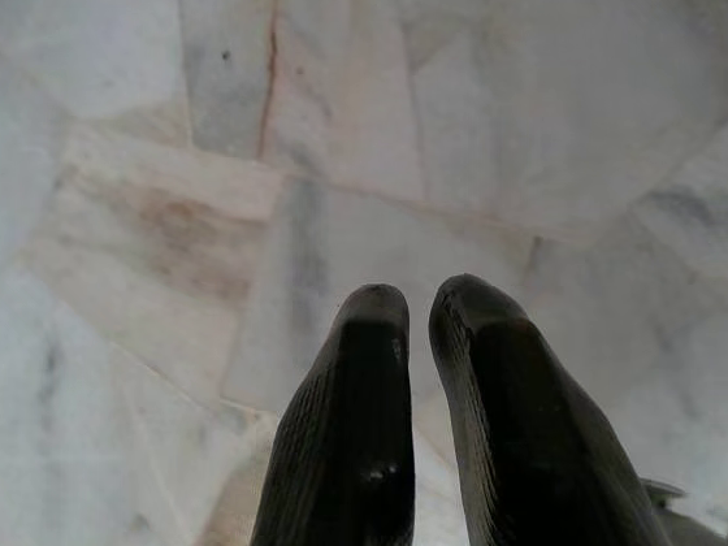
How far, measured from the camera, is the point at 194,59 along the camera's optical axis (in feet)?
2.725

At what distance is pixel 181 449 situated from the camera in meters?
0.735

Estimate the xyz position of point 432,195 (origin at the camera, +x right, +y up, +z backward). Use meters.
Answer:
(0.095, 0.107, -0.731)

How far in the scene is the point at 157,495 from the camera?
2.401 ft

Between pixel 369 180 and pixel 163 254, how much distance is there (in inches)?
12.80

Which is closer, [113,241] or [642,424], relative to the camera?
[642,424]

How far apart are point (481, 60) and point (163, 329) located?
0.615 metres

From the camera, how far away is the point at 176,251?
0.786 m

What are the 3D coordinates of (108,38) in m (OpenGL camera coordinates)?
(-0.413, 0.380, -0.860)

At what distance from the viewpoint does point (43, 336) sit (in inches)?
31.95

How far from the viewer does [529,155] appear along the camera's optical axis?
741 mm

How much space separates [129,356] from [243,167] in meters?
0.320

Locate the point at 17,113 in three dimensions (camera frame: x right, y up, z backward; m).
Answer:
(-0.560, 0.258, -0.868)

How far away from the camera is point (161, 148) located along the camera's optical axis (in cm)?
82.0

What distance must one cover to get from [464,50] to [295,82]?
26.0 centimetres

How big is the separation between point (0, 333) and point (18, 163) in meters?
0.271

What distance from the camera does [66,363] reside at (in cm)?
79.4

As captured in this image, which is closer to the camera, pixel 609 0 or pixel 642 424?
pixel 642 424

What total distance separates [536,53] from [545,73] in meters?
0.036

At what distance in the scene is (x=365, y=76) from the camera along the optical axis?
2.564 ft
